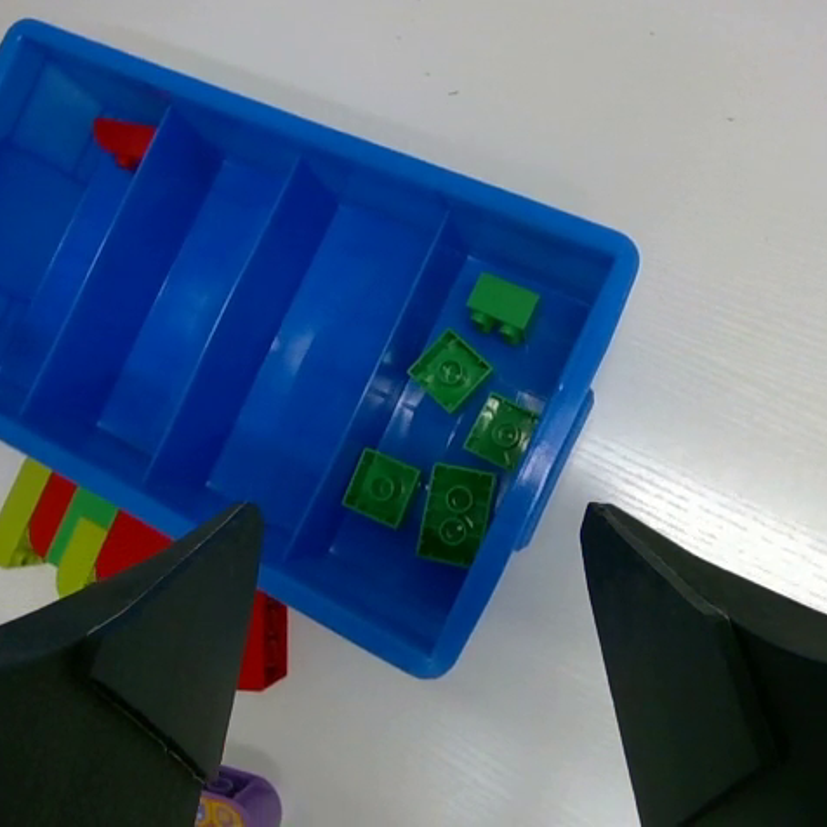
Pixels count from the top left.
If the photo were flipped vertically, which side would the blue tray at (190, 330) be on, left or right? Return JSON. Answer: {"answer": "left"}
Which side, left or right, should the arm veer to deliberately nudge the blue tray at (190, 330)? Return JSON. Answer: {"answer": "left"}
